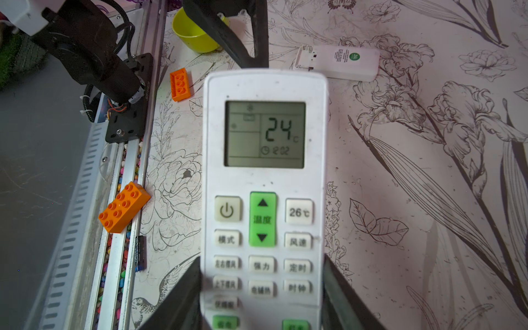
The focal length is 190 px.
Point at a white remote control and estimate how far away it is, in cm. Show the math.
Position in the image: (264, 107)
Edges: (203, 198), (325, 201)
Span in pixels = √((325 − 203)² + (201 − 198)²) = 122 px
True span ≈ 5.3 cm
Depth = focal length × true span ÷ span in pixels = 190 × 5.3 ÷ 122 = 8.3 cm
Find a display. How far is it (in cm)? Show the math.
Position in the image: (264, 126)
Edges: (226, 133), (304, 135)
Span in pixels = √((304 − 226)² + (135 − 133)²) = 78 px
True span ≈ 3.4 cm
Depth = focal length × true span ÷ span in pixels = 190 × 3.4 ÷ 78 = 8.3 cm
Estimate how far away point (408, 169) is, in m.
0.24
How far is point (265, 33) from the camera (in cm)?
14.8
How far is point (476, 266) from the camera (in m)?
0.19
